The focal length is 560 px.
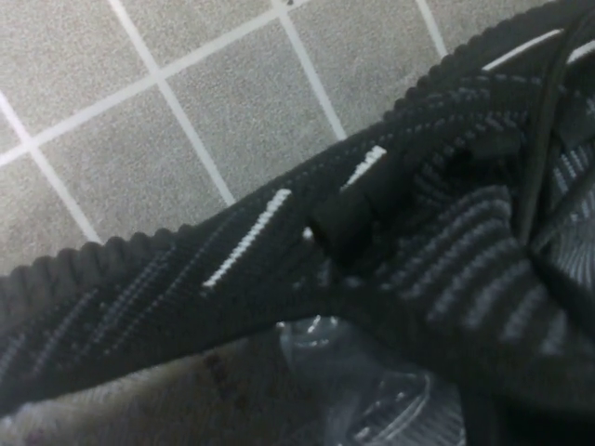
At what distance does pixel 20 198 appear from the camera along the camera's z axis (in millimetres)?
154

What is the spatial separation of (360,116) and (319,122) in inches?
0.50

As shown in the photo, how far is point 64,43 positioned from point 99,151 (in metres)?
0.03

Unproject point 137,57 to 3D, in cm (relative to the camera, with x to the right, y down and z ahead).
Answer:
(-4.1, -4.7, 15.2)

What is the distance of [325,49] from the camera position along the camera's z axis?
0.16 meters

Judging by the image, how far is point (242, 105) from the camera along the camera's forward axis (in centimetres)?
16.0

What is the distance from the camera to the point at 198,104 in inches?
6.22

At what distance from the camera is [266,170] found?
0.543 feet

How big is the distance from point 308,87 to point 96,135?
0.200 feet

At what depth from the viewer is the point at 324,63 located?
6.41 inches

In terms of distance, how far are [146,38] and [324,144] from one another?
5.8 cm

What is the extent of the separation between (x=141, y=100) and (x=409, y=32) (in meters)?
0.08

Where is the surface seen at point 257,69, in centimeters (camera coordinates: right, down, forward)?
(-0.9, -4.6, 15.9)

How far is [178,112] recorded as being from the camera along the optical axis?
15.7cm

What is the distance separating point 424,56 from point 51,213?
0.12 meters

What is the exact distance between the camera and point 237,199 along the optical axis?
16.5cm

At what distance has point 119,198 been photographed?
159 mm

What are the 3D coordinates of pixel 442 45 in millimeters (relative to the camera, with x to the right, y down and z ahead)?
(46, -55, 169)
